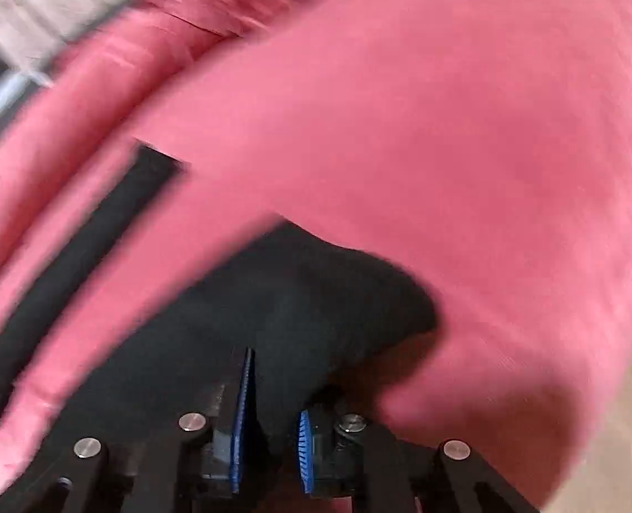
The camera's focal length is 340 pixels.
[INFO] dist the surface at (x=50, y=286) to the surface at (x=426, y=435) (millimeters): 366
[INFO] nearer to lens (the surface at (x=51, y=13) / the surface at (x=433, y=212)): surface at (x=433, y=212)
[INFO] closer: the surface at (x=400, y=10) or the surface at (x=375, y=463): surface at (x=375, y=463)
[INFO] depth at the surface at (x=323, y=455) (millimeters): 73
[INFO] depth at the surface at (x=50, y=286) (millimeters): 281
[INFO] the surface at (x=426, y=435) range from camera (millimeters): 120
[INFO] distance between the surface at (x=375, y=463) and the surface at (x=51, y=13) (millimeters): 2126
